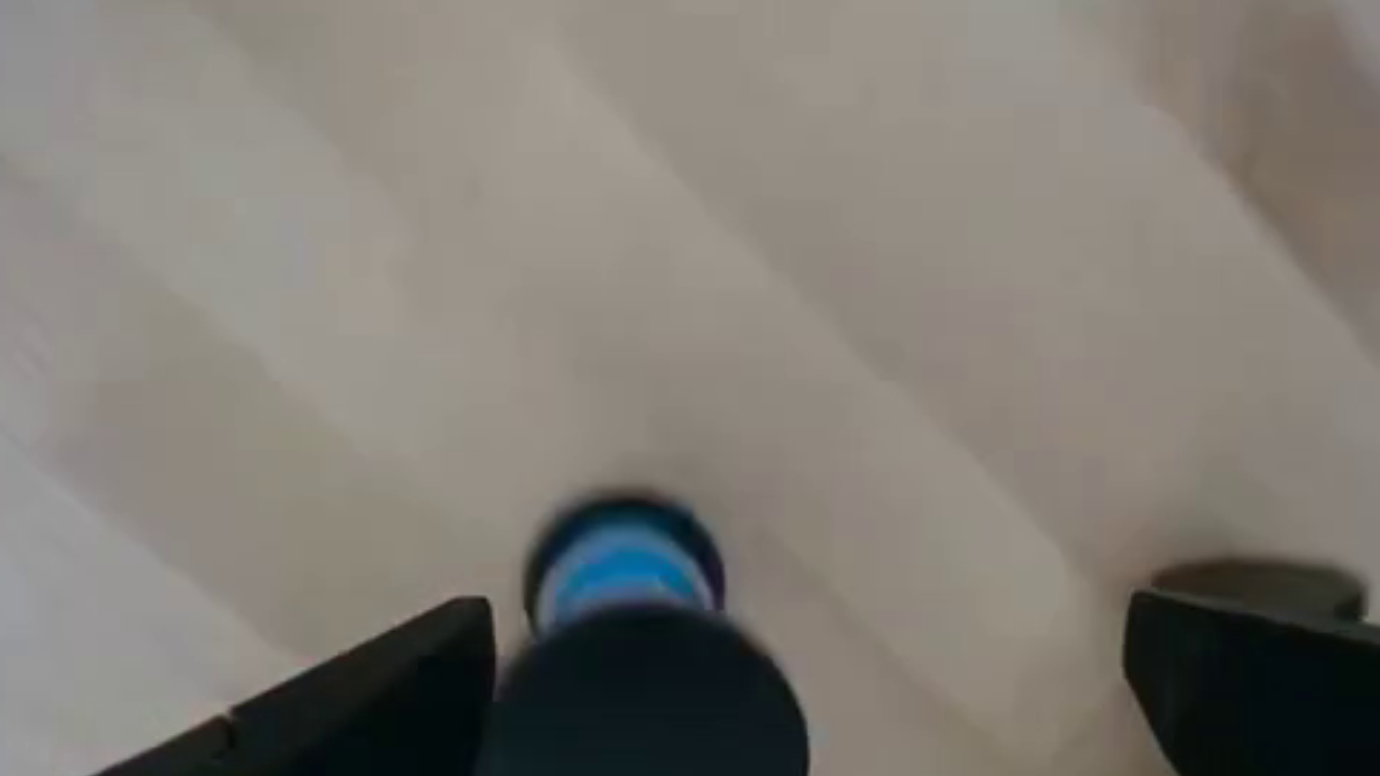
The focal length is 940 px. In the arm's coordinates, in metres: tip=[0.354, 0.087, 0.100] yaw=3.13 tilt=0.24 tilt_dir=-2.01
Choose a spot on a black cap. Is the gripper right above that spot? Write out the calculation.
Black cap: pixel (642, 743)
Where the gripper would land: (731, 491)
Offset right in the image ≈ -0.022 m
Offset up in the image ≈ -0.020 m
Image right, in the arm's axes = (cos(yaw), sin(yaw)) = (cos(3.13), sin(3.13)) = (-1.000, 0.012)
Image up, in the arm's axes = (-sin(yaw), cos(yaw)) = (-0.012, -1.000)
Move = offset right * image right + offset up * image up = -0.022 * (-1.000, 0.012) + (-0.020) * (-0.012, -1.000) = (0.022, 0.020) m
Goal = tip + move = (0.354, 0.087) + (0.022, 0.020) = (0.376, 0.107) m
Length of the move = sqrt(0.022^2 + 0.020^2) = 0.030 m
Lined up (within 0.02 m)? 0.030 >= 0.02, so no
